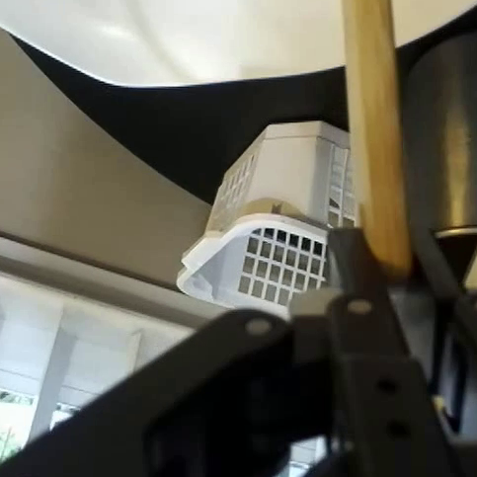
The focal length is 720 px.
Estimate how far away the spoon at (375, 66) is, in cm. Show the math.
True size ≈ 1.1 cm
Opposite edges: (346, 69), (396, 65)
Size in pixels = √((396 − 346)² + (69 − 65)²) = 50 px
Distance = focal length × true size ÷ size in pixels = 720 × 1.1 ÷ 50 = 15.8 cm
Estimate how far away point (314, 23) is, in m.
0.31
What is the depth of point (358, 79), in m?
0.17
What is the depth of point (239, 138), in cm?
63.4
